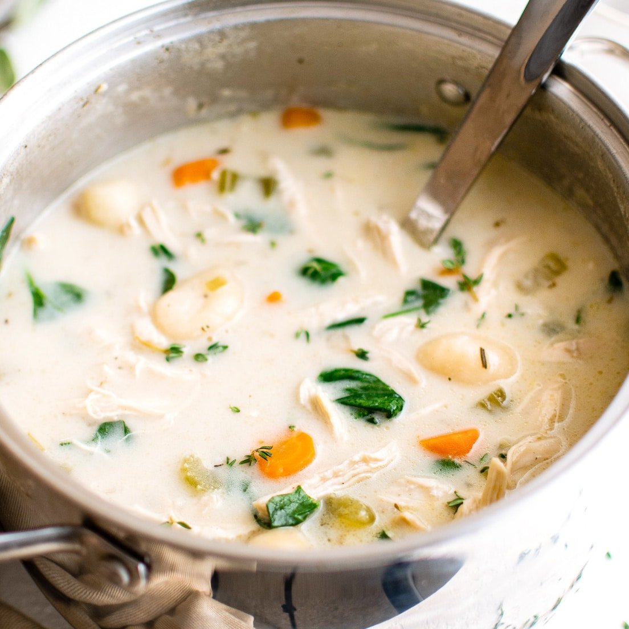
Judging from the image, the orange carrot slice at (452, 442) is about 19mm long.
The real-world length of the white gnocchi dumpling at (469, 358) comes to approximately 33mm.
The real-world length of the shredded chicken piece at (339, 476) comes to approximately 46mm.
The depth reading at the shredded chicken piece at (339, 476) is 367mm.
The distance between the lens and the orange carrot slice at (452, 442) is 376mm.
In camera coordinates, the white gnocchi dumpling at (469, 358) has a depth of 392mm.
